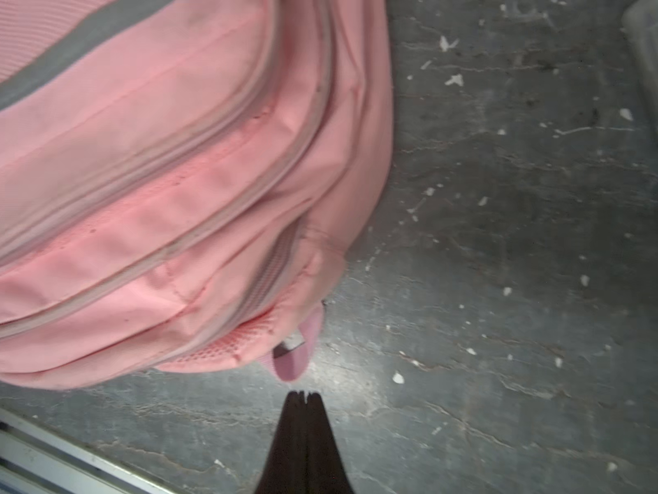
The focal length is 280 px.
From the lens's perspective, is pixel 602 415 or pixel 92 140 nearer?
pixel 92 140

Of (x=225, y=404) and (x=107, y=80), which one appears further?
(x=225, y=404)

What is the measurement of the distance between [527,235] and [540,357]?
8.2cm

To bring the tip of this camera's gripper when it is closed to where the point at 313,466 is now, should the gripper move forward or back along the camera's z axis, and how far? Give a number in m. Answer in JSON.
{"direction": "back", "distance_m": 0.031}

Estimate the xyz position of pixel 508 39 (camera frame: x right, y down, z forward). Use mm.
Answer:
(120, -131, 199)

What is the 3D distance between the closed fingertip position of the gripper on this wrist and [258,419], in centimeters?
15.2

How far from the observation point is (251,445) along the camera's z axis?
217 millimetres

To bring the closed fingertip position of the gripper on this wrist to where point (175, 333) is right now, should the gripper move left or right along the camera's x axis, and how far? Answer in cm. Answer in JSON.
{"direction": "left", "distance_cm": 6.2}

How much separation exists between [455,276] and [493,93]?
12.1 centimetres

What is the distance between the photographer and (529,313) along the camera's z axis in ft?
0.687

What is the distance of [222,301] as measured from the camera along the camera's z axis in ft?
0.414

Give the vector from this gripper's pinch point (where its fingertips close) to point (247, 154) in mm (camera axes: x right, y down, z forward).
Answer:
(-28, -90, 29)

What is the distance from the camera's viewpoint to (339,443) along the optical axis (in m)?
0.216

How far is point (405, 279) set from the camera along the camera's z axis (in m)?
0.209

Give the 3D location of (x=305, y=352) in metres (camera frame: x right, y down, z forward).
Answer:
(-0.019, 0.076, 0.211)

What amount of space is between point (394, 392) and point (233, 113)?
205mm

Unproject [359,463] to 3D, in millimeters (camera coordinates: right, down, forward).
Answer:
(23, 157, 217)

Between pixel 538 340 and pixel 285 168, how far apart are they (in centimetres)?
21.0

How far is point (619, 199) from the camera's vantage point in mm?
204

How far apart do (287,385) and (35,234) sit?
17.8 cm

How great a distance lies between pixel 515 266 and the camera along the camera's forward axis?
0.681 ft

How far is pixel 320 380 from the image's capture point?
0.700 feet

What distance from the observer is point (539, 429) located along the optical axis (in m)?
0.214

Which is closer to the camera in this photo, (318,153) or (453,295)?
(318,153)

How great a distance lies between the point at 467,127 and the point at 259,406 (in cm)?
24.8
